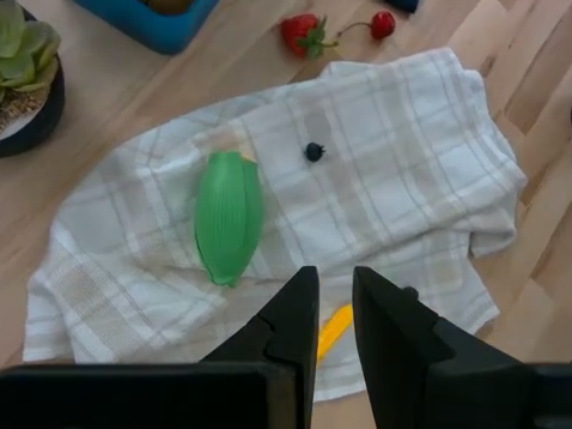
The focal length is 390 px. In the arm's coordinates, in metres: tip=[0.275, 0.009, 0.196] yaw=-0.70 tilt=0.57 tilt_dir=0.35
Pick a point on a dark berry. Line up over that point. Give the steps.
Dark berry: pixel (314, 151)
Where the gripper would land: (244, 278)
Gap right in the picture ≈ 0.051 m
Gap up in the picture ≈ 0.099 m
Picture right, in the arm's axes = (cos(yaw), sin(yaw)) = (cos(-0.70), sin(-0.70)) = (0.765, -0.644)
Picture up, in the arm's axes = (-sin(yaw), cos(yaw)) = (0.644, 0.765)
Move = gap right × picture right + gap up × picture up = 0.051 × (0.765, -0.644) + 0.099 × (0.644, 0.765) = (0.103, 0.043) m
Target = tip + move = (0.275, 0.009) + (0.103, 0.043) = (0.378, 0.052) m
Length of the move = √(0.103² + 0.043²) = 0.112 m
Lined up before moving (within 0.02 m)? 0.112 ≥ 0.02, so no
